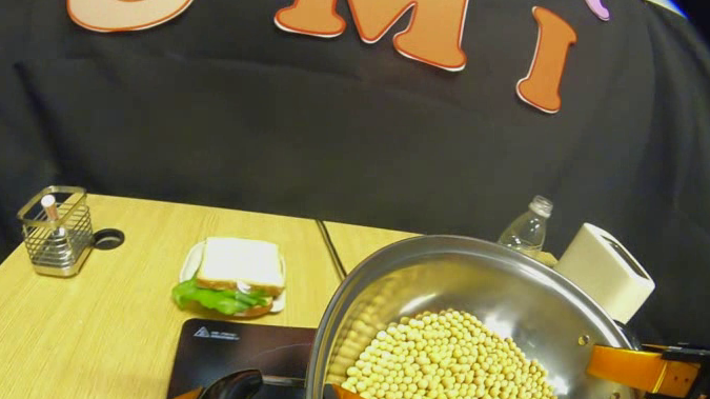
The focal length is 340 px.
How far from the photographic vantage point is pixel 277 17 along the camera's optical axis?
1.572 feet

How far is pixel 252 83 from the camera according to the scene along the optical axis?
533 mm

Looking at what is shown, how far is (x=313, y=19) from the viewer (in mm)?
497

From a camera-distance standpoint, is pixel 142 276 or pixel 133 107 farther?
pixel 133 107

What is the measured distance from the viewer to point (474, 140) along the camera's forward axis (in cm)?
64.6

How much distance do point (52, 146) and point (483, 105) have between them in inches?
34.57

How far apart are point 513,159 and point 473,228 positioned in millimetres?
203

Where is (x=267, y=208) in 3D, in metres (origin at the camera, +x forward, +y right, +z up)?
(0.667, -0.177, -0.021)

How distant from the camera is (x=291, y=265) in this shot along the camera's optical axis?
0.504 meters

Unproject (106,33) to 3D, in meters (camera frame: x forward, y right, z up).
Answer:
(0.405, -0.393, 0.360)

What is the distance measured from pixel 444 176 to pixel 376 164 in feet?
0.483

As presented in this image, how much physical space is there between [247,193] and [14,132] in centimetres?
54.1

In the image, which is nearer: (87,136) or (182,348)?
(182,348)

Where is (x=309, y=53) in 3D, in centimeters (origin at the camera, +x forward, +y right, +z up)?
(53.0, -5.9, 28.7)

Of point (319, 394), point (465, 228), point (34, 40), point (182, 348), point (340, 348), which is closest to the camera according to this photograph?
point (319, 394)

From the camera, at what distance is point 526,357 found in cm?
24.5

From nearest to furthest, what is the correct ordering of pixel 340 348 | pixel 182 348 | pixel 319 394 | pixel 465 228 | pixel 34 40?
pixel 319 394 < pixel 340 348 < pixel 182 348 < pixel 34 40 < pixel 465 228

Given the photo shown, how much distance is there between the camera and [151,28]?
43.3cm

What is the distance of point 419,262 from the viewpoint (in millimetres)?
239

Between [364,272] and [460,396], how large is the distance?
0.127 m

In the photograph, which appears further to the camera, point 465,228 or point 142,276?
point 465,228

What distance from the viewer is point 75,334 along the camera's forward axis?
23.1 centimetres

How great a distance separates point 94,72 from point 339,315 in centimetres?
62.6
